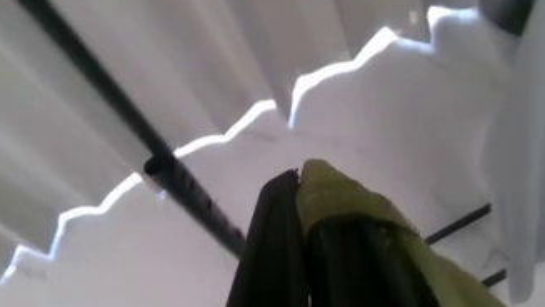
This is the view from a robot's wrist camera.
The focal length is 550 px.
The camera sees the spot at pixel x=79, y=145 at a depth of 1.386 m.
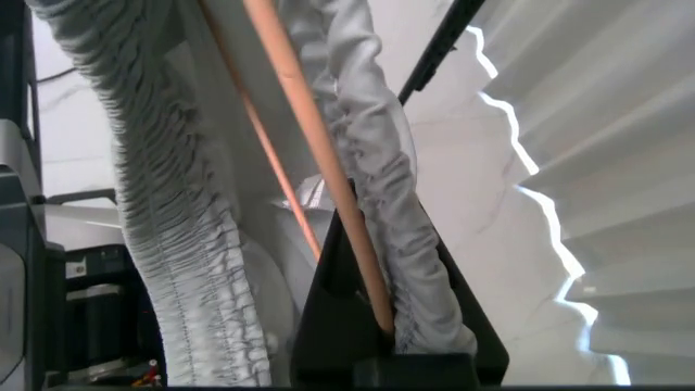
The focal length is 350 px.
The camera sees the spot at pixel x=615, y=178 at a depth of 1.040 m.
